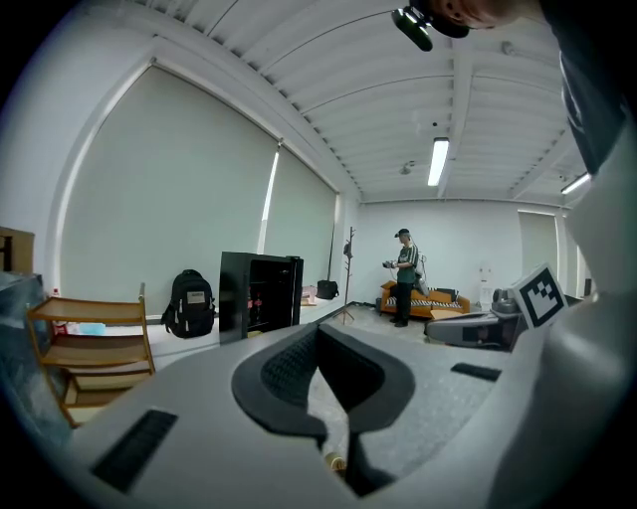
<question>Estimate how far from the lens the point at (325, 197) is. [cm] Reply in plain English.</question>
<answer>Looking through the camera, the point at (325, 197) is about 284.6 cm away.</answer>
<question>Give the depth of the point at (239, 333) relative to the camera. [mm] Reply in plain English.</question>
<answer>The camera is separated from the point at (239, 333) by 713 mm.</answer>
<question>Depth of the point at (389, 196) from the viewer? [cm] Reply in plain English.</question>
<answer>In camera coordinates, the point at (389, 196) has a depth of 350.9 cm.</answer>
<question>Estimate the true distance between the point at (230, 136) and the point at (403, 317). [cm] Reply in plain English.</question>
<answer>Measured in 3D, the distance from the point at (230, 136) to the point at (403, 317) is 358.9 cm.</answer>
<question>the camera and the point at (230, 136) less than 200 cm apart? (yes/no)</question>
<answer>Yes</answer>
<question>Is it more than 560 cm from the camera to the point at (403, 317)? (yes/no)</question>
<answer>No</answer>
